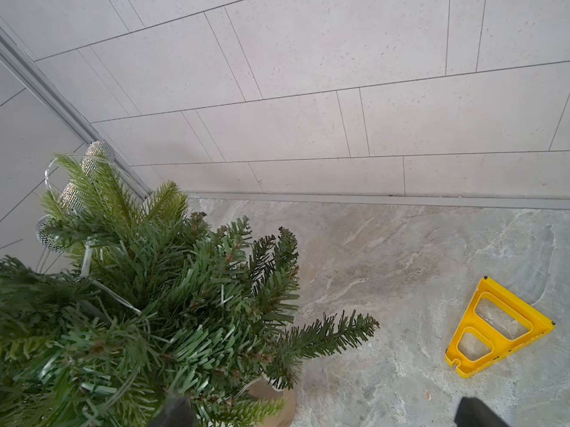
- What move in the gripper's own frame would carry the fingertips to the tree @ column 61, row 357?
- Go 0.129 m left, 0.022 m down and 0.040 m forward.
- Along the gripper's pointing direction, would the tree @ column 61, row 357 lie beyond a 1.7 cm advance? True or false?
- True.
